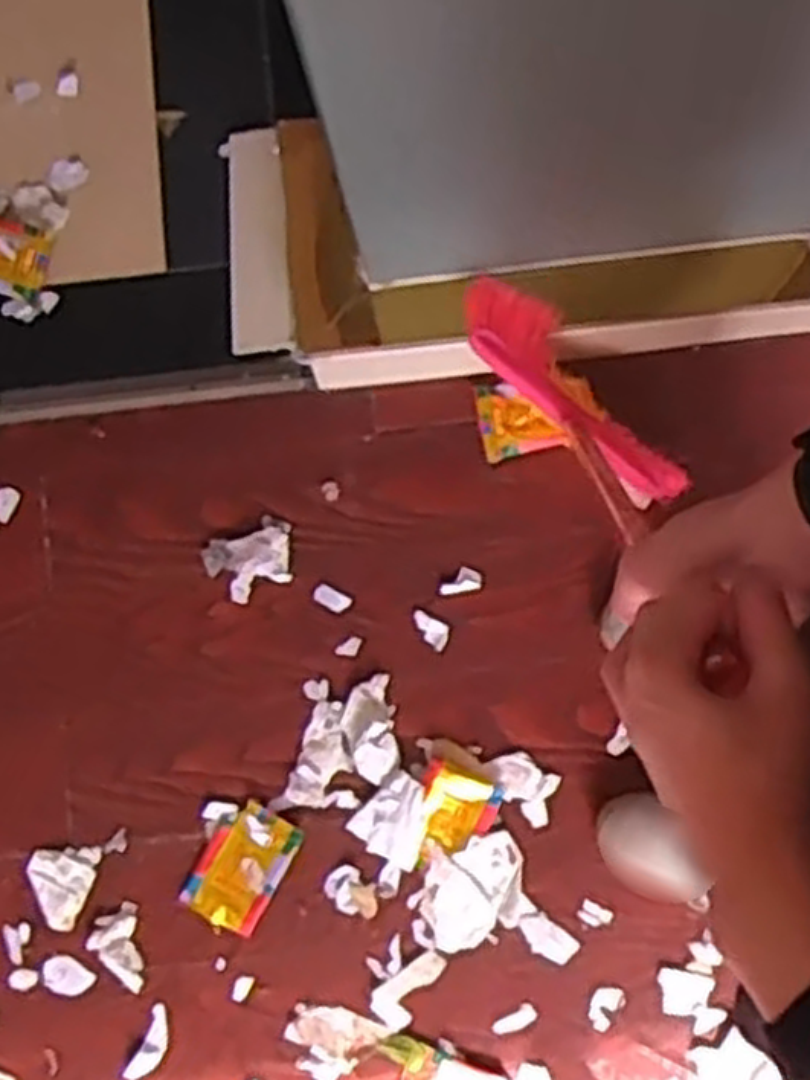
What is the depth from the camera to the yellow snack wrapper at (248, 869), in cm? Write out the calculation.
Edges: (272, 811), (208, 925)
Actual size parallel to the image plane ≈ 14.9 cm
Size in the image = √((272 − 208)² + (925 − 811)²) = 131 px
Focal length ≈ 1150 px
Distance from the camera = focal length × actual size / size in the image = 1150 × 14.9 / 131 = 130.8 cm
